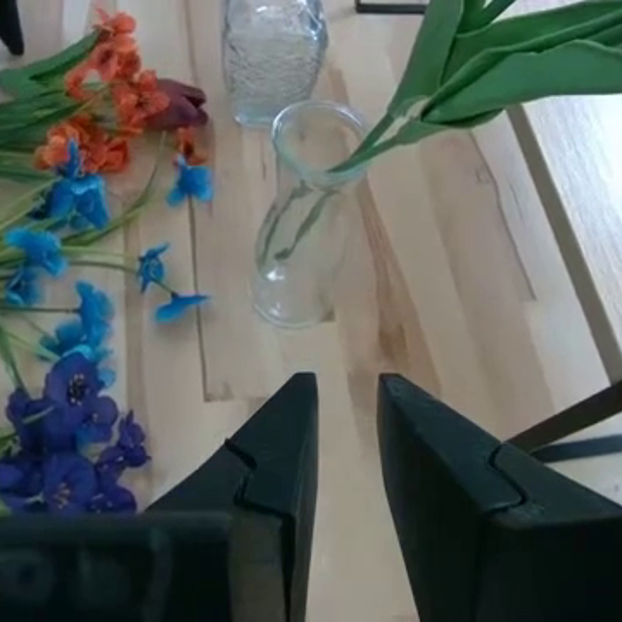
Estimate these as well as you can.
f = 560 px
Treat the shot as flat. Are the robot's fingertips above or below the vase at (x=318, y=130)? below
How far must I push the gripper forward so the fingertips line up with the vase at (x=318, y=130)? around 17.5 centimeters
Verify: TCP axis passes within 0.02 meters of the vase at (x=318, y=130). no
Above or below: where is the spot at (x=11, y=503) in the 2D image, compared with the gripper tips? below
